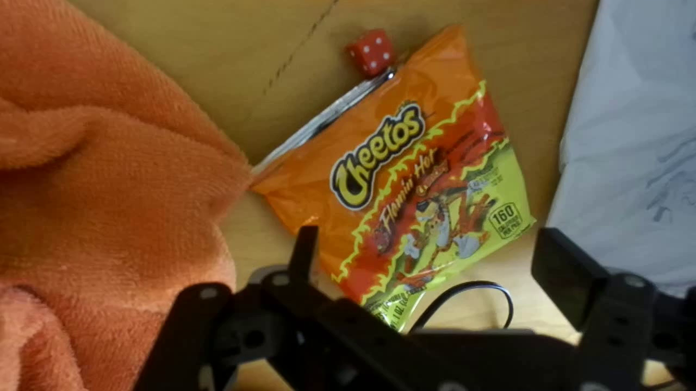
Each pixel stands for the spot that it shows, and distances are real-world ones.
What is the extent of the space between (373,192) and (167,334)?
0.12 m

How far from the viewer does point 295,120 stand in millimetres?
188

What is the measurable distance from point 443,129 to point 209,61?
111 millimetres

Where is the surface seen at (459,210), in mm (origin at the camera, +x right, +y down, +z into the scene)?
(57, 7, 210)

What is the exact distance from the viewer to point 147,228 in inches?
5.36

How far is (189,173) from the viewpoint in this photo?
5.61 inches

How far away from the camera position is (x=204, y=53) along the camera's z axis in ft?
0.54

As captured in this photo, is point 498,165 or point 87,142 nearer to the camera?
point 87,142

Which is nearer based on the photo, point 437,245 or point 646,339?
point 646,339

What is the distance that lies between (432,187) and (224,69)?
0.366 feet

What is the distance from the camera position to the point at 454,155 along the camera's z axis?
0.660 feet

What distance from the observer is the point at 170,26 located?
0.16 meters

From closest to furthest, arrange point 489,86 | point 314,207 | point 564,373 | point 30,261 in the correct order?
point 564,373
point 30,261
point 314,207
point 489,86

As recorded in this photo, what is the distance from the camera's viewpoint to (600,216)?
0.859ft

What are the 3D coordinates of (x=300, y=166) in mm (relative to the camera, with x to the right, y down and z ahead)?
(-23, -14, 181)

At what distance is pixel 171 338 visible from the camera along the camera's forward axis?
90 mm

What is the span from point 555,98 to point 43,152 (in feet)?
0.83

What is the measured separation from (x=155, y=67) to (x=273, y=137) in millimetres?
55

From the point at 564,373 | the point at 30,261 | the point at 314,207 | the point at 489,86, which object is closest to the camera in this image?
the point at 564,373

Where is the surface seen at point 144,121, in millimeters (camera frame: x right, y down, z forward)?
(-79, -29, 153)

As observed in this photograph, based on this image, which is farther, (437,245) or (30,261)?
(437,245)

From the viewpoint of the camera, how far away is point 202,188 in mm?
143
